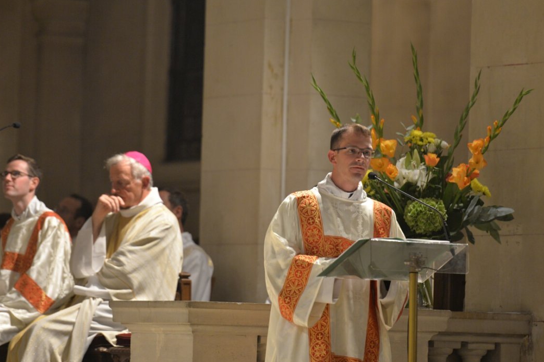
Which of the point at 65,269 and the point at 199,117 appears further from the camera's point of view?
the point at 199,117

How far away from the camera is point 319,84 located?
1889 centimetres

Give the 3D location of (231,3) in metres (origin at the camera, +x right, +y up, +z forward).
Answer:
(-0.31, 1.36, 19.30)

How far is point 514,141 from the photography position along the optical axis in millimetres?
14893

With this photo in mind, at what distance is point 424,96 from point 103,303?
19.8 feet

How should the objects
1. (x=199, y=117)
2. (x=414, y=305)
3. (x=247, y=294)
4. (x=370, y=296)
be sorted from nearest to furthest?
1. (x=414, y=305)
2. (x=370, y=296)
3. (x=247, y=294)
4. (x=199, y=117)

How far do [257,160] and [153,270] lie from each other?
2715 mm

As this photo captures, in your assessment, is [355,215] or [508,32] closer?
[355,215]

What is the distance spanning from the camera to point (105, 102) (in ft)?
99.3

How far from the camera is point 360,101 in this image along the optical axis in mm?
19280

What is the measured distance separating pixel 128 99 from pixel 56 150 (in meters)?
1.57

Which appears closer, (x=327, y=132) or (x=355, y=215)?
(x=355, y=215)

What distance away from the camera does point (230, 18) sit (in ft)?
63.3

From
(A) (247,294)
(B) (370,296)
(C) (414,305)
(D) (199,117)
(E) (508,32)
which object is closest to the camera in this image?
(C) (414,305)

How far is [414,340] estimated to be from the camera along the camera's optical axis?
9.78 m

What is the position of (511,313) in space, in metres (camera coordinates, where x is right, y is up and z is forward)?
(1.36, -0.76, 14.30)

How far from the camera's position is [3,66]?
27158 mm

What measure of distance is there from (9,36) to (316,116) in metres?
9.19

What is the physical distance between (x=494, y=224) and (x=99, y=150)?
15.9 metres

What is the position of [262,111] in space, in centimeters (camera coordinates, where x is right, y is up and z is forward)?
(-7, 52, 1878)

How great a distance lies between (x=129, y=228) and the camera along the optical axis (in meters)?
16.7

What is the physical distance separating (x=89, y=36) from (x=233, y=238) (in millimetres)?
11676

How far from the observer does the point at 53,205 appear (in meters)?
28.2
